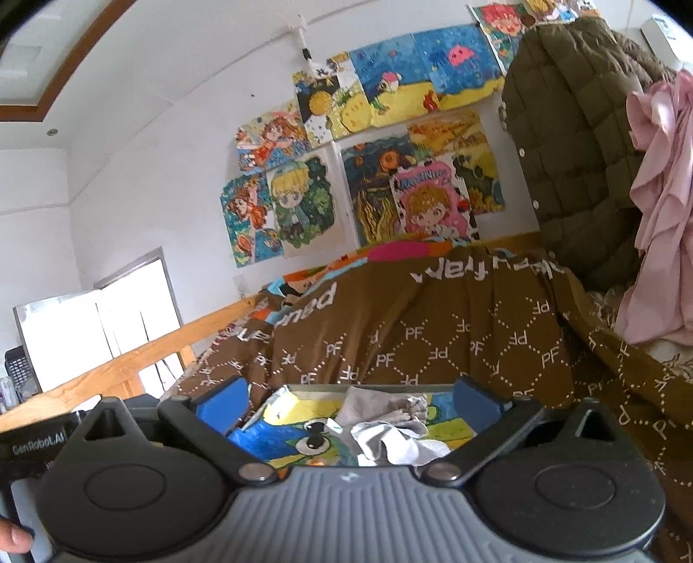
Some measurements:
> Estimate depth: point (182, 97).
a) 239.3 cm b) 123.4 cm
b)
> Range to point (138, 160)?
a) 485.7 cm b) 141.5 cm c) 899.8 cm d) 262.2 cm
b)
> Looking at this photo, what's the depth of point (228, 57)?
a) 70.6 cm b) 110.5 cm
b)
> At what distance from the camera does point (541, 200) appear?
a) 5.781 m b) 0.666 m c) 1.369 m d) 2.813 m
b)
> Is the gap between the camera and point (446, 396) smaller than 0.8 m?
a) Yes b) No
a)
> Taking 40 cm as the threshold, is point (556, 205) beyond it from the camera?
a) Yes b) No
a)
